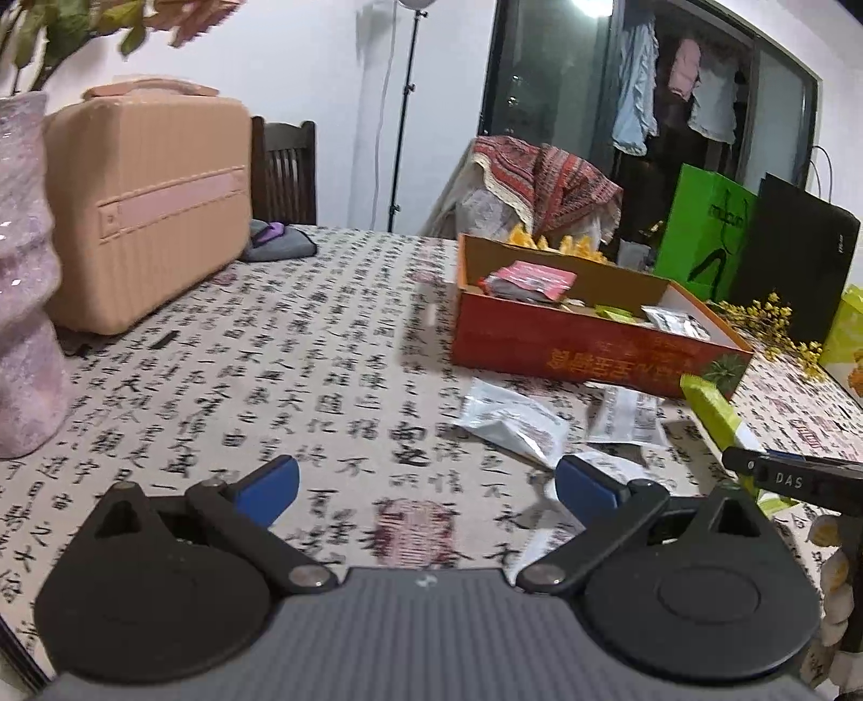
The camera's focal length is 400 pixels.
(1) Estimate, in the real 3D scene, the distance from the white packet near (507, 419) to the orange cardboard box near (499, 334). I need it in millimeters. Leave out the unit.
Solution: 89
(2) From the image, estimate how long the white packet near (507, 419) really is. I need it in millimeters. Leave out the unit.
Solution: 83
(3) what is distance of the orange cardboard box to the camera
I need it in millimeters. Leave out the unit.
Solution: 340
